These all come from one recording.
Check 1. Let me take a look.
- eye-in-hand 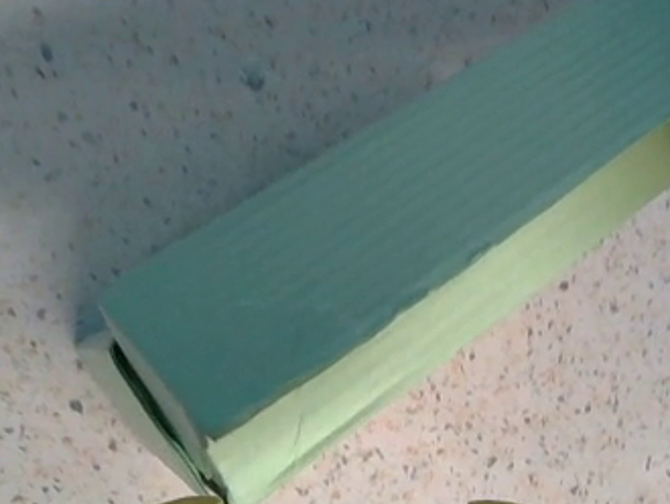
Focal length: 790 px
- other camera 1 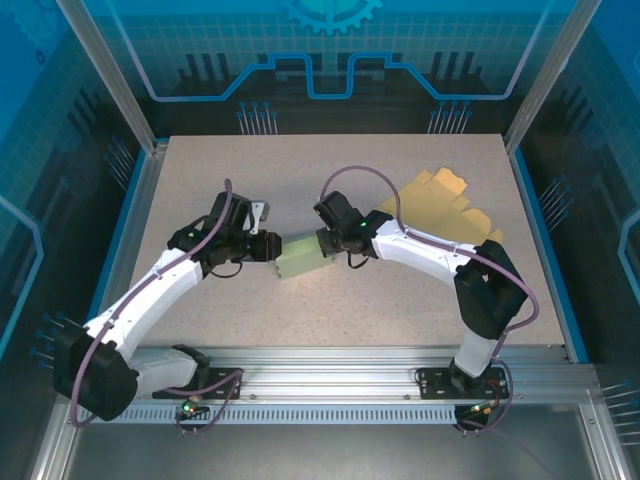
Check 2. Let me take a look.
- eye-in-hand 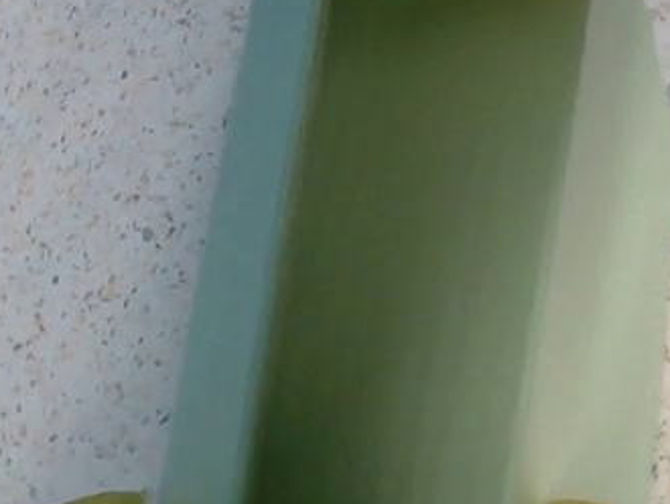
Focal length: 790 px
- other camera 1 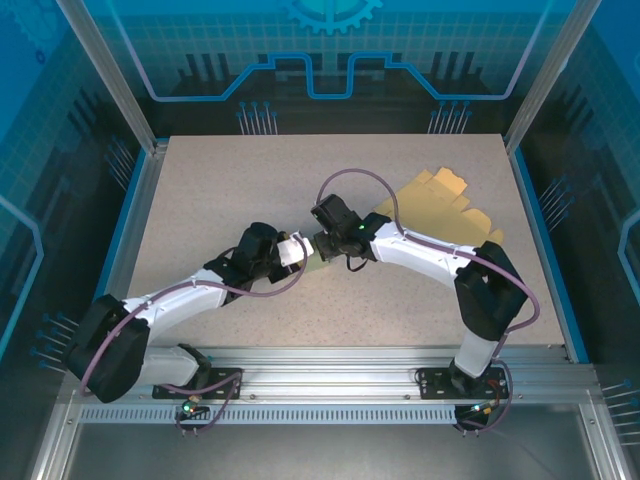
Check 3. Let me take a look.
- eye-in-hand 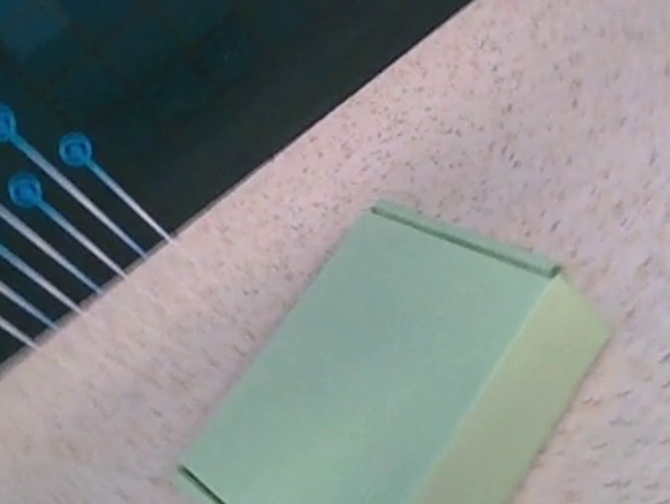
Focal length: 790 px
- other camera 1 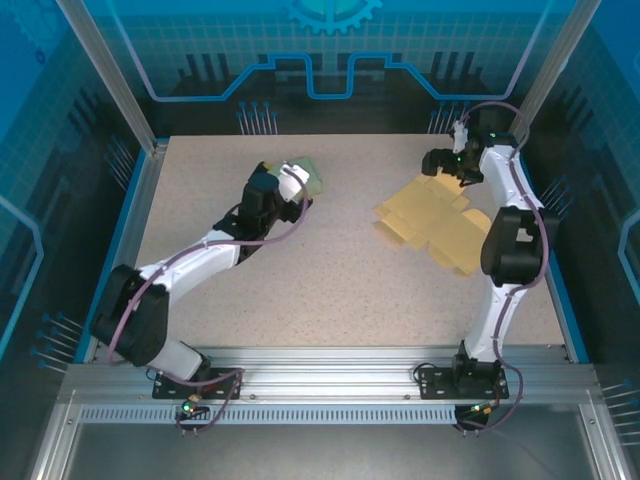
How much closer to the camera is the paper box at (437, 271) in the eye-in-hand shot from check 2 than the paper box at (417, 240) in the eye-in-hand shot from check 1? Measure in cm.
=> 6.5 cm
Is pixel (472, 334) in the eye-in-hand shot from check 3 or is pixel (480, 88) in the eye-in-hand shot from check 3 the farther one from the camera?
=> pixel (480, 88) in the eye-in-hand shot from check 3
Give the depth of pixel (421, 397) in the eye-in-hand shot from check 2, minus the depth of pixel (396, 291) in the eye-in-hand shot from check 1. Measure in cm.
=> -6.1 cm
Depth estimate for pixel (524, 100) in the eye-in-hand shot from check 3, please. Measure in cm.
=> 41.7 cm
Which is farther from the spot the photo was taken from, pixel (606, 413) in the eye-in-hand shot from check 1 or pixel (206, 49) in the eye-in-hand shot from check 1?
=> pixel (606, 413) in the eye-in-hand shot from check 1
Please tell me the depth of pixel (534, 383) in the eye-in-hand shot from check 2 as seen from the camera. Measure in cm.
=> 7.6 cm
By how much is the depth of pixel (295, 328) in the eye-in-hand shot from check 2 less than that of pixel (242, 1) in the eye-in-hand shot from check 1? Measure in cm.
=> 18.6 cm
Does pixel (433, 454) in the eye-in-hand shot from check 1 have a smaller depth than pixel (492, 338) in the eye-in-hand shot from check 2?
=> nope
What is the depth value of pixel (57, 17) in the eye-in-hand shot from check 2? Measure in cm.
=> 30.0 cm
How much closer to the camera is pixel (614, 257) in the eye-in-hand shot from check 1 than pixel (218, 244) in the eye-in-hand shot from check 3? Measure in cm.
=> 16.6 cm
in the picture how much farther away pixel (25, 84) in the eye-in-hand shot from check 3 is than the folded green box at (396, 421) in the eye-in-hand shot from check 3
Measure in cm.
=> 11.7 cm
